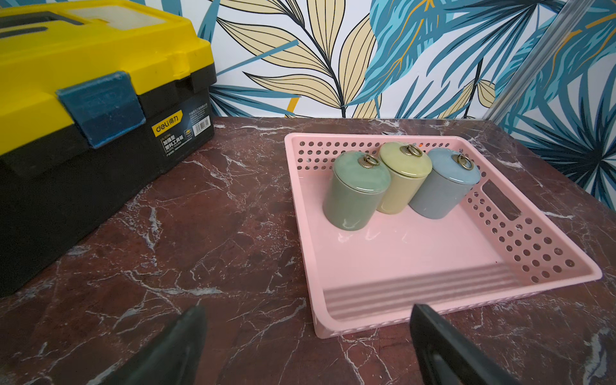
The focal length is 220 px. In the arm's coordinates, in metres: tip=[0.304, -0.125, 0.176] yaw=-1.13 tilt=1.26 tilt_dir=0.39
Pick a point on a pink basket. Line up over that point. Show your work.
Pink basket: at (491, 254)
Going straight down, the gripper lands at: (278, 374)
Offset right in the image ≈ 0.321 m
Offset up in the image ≈ 0.145 m
Image right, in the arm's axes = (cos(yaw), sin(yaw)) = (cos(-1.13), sin(-1.13)) = (0.427, -0.904)
Image up, in the arm's axes = (-sin(yaw), cos(yaw)) = (0.904, 0.427)
Move = offset right × image right + offset up × image up = 0.321 × (0.427, -0.904) + 0.145 × (0.904, 0.427) = (0.268, -0.228) m
New position = tip + move = (0.304, -0.125) + (0.268, -0.228) = (0.572, -0.353) m
Length of the move = √(0.268² + (-0.228)²) = 0.352 m
Lined up before the move (within 0.02 m)? 0.352 ≥ 0.02, so no
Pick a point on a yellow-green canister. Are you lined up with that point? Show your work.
Yellow-green canister: at (407, 163)
Going straight down, the gripper lands at: (278, 374)
Offset right in the image ≈ 0.156 m
Offset up in the image ≈ 0.214 m
Image right, in the arm's axes = (cos(yaw), sin(yaw)) = (cos(-1.13), sin(-1.13)) = (0.427, -0.904)
Image up, in the arm's axes = (-sin(yaw), cos(yaw)) = (0.904, 0.427)
Move = offset right × image right + offset up × image up = 0.156 × (0.427, -0.904) + 0.214 × (0.904, 0.427) = (0.260, -0.050) m
New position = tip + move = (0.304, -0.125) + (0.260, -0.050) = (0.564, -0.175) m
Length of the move = √(0.260² + (-0.050)²) = 0.265 m
Lined up (within 0.02 m)? 0.265 ≥ 0.02, so no
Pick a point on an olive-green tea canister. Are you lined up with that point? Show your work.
Olive-green tea canister: at (360, 182)
Going straight down, the gripper lands at: (278, 374)
Offset right in the image ≈ 0.081 m
Offset up in the image ≈ 0.171 m
Image right, in the arm's axes = (cos(yaw), sin(yaw)) = (cos(-1.13), sin(-1.13)) = (0.427, -0.904)
Image up, in the arm's axes = (-sin(yaw), cos(yaw)) = (0.904, 0.427)
Move = offset right × image right + offset up × image up = 0.081 × (0.427, -0.904) + 0.171 × (0.904, 0.427) = (0.189, 0.000) m
New position = tip + move = (0.304, -0.125) + (0.189, 0.000) = (0.493, -0.125) m
Length of the move = √(0.189² + 0.000²) = 0.189 m
Lined up (within 0.02 m)? 0.189 ≥ 0.02, so no
